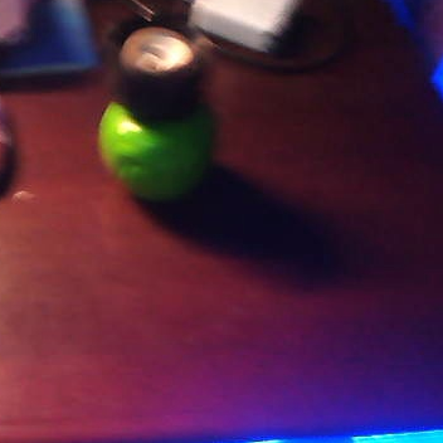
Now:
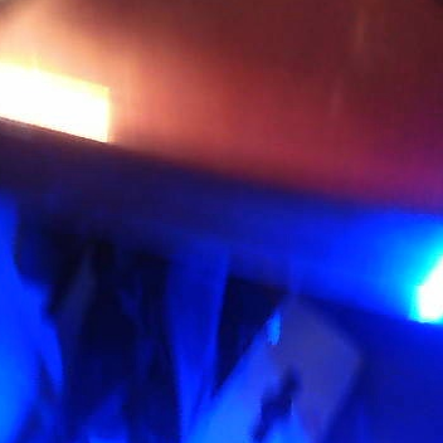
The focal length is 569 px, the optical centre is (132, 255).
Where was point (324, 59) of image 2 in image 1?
[82, 327]
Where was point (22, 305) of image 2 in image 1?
out of view
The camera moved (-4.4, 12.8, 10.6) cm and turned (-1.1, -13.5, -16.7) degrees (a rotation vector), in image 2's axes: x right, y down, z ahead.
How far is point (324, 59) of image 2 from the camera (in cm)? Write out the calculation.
Same point in image 1: (82, 327)
Lens distortion: small
Without the rotation = (82, 327) rotated by (1.1, 13.5, 16.7) degrees = (198, 318)
Disparity in y = 318 - 59 = 259 px
Pixels from centre = 318 - 255 = 63 px
Depth = (focal length * move down - pixels from centre * move ahead) / disparity = (569 * 12.8 - 63 * 10.6) / 259 = (7283.2 - 667.8) / 259 = 6615.4 / 259 = 25.5 cm
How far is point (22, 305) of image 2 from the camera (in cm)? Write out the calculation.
Same point in image 1: out of view, so can't triangulate
Depth: about 104.4 cm
